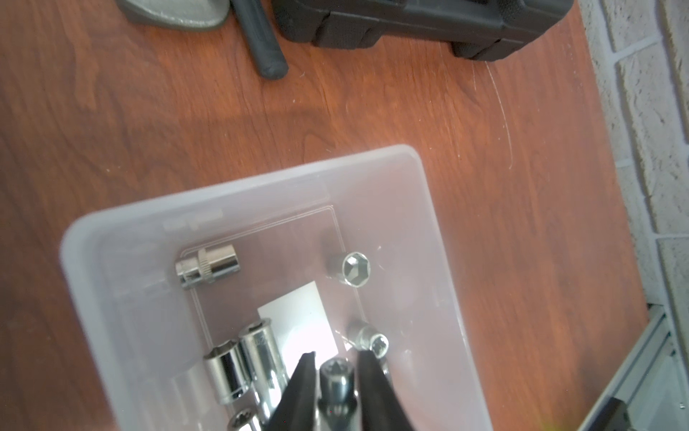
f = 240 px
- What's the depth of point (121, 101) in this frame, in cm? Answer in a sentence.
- Point (121, 101) sits 11.7 centimeters from the camera.
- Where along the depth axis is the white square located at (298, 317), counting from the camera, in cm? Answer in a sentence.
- The white square located at (298, 317) has a depth from the camera of 14.2 centimeters.
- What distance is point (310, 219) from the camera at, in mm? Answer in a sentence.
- Point (310, 219) sits 150 millimeters from the camera.
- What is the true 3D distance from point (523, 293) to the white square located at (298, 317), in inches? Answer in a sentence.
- The distance of point (523, 293) from the white square located at (298, 317) is about 9.0 inches.
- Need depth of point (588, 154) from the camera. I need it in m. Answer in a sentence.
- Point (588, 154) sits 0.328 meters from the camera.
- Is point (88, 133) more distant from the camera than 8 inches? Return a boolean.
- false
